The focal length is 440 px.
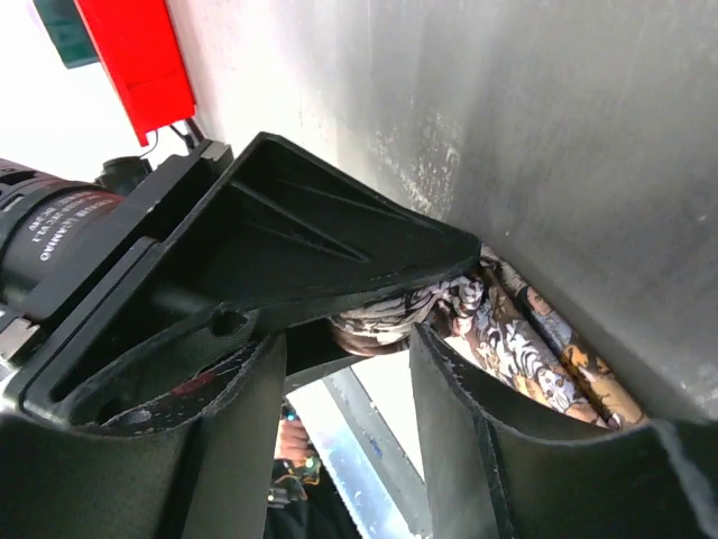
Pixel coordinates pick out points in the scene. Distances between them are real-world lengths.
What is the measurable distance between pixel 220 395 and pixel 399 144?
11.5 centimetres

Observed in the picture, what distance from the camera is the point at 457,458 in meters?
0.084

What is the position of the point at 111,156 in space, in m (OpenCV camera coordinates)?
(-0.453, -0.214, 0.798)

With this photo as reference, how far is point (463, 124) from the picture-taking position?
129mm

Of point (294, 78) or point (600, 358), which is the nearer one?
point (600, 358)

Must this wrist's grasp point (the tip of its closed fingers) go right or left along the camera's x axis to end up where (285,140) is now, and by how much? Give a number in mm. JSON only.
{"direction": "left", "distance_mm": 21}

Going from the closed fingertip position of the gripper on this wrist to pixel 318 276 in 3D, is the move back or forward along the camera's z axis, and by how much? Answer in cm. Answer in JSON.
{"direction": "back", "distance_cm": 2.3}

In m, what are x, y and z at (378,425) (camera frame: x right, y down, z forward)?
(0.016, 0.125, 0.363)

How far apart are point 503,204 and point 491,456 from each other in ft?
0.273

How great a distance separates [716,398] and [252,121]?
319 millimetres

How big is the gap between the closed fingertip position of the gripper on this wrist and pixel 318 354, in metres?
0.018

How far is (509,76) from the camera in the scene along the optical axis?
10.8 centimetres

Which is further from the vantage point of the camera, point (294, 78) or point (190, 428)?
point (294, 78)

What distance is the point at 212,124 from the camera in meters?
0.489

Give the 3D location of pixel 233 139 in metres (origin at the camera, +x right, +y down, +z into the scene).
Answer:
(-0.120, -0.128, 0.422)

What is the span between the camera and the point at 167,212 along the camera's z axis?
0.436 ft

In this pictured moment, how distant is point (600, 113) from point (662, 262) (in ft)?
0.112

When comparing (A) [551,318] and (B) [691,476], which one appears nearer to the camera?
(B) [691,476]

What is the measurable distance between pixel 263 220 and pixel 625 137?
0.320 feet

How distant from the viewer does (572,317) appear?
0.122 m

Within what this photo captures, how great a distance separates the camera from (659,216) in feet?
0.292

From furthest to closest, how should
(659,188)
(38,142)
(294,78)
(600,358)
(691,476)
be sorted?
(38,142), (294,78), (600,358), (659,188), (691,476)

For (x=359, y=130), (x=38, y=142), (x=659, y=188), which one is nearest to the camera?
(x=659, y=188)

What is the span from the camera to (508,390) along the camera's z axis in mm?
92

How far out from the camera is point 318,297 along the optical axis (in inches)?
4.76

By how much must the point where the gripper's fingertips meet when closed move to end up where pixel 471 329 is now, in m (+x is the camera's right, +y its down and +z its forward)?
(0.044, 0.000, 0.007)
